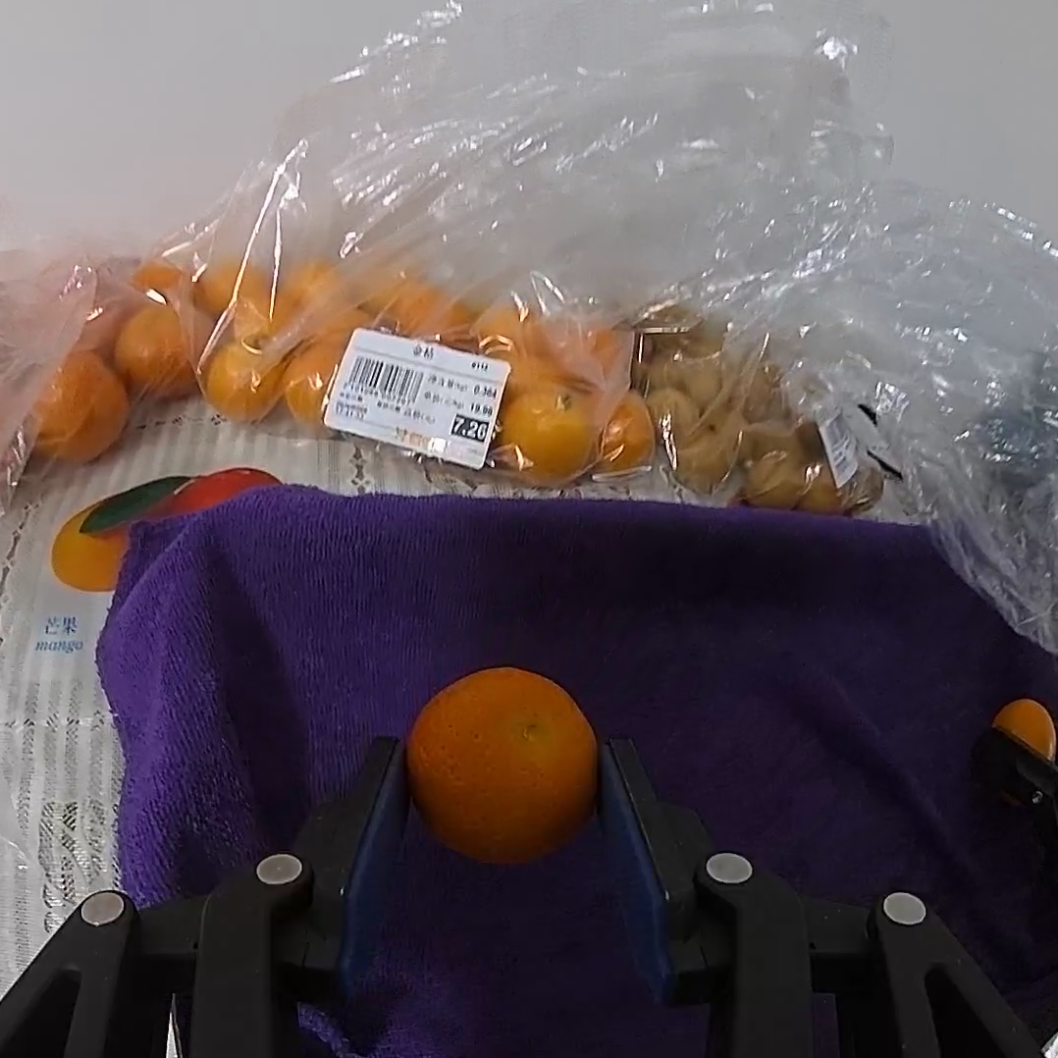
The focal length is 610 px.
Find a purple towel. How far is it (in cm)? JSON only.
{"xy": [803, 679], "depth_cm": 18.7}
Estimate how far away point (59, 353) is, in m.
0.146
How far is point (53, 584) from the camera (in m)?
0.152
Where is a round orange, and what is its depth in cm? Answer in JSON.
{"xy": [502, 750], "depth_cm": 10.7}
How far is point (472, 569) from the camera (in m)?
0.159
